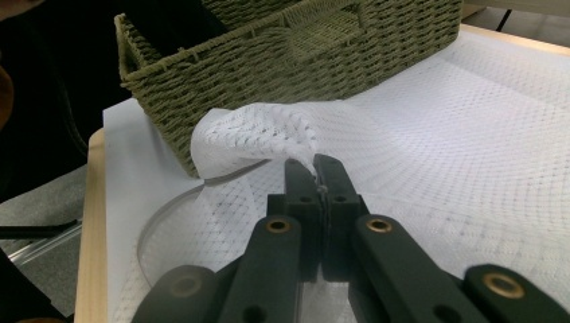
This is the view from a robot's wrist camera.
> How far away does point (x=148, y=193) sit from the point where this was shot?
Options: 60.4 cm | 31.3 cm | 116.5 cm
31.3 cm
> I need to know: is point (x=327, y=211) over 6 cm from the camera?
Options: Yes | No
Yes
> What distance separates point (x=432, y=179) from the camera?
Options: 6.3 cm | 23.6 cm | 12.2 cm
23.6 cm
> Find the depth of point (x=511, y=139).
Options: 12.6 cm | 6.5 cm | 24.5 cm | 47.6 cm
24.5 cm
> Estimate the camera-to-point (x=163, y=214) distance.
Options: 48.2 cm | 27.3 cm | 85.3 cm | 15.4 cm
27.3 cm
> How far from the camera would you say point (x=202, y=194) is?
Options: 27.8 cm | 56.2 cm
27.8 cm
